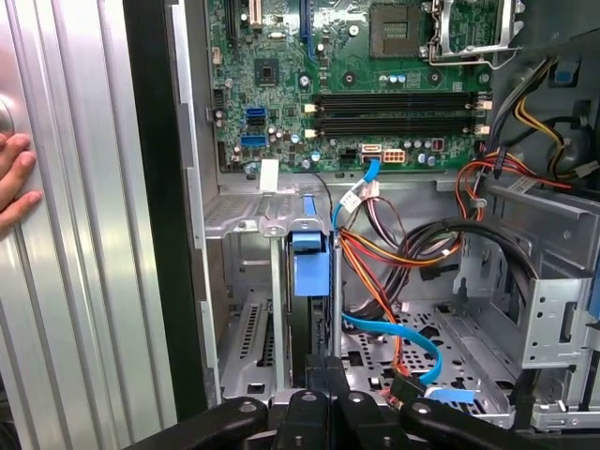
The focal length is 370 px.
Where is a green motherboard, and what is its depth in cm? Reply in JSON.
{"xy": [325, 86], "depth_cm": 32.5}
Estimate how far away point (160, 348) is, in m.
0.419
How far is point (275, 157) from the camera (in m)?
0.341
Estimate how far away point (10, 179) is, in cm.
34.1
